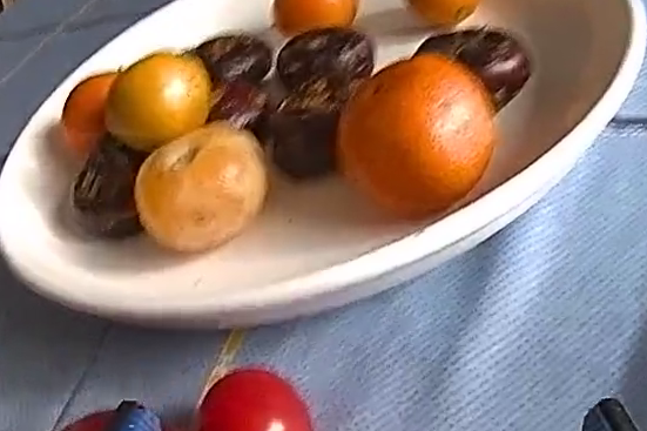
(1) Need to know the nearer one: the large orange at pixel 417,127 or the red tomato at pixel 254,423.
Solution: the red tomato
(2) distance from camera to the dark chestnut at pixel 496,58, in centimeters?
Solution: Its depth is about 23.8 cm.
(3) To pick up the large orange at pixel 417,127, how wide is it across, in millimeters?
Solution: Somewhere near 44 mm.
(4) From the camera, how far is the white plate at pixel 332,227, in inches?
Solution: Depth: 9.0 in.
